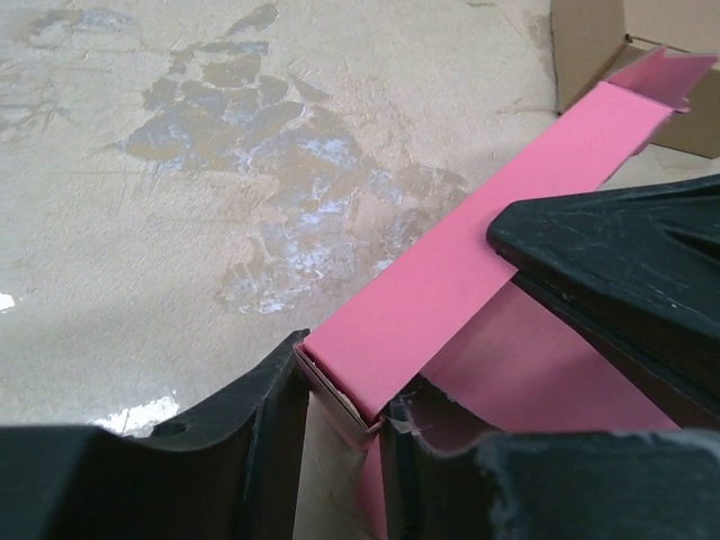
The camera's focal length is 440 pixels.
If you measured straight from pixel <38, 326> to pixel <477, 210> with a ruler, what would you get? A rough figure will do. 16 centimetres
If you measured straight from the long narrow pink panel located at <450, 287> to pixel <615, 297> with a ruler, what would you get? A rough figure will do. 3 centimetres
If you measured straight from pixel <87, 370> to pixel <186, 92> with a ruler, what would you get? A rough figure will do. 13 centimetres
If you measured straight from pixel <296, 126> to pixel <649, 47> with a ruler, what would you get? A rough figure will do. 16 centimetres
Depth comparison between the long narrow pink panel located at <450, 287> and pixel <186, 92>: which is farther? Pixel <186, 92>
Check which of pixel <649, 47> and pixel <615, 297> is farther from the camera. Pixel <649, 47>
